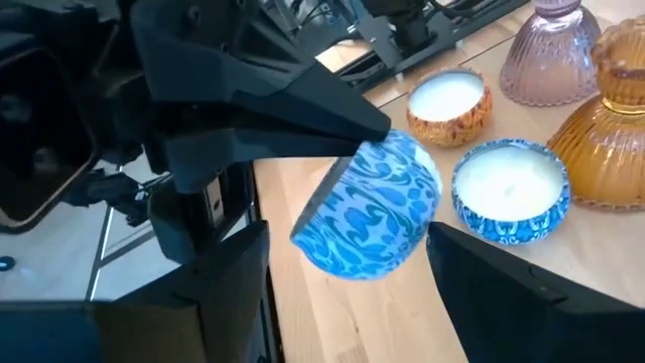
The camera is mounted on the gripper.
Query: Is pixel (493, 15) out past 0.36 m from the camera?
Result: yes
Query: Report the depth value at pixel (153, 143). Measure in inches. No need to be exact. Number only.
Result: 5
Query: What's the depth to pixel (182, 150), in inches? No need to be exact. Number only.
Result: 5
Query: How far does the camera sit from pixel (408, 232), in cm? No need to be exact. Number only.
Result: 10
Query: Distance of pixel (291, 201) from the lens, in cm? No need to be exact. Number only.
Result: 50
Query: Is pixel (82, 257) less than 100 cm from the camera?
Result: no
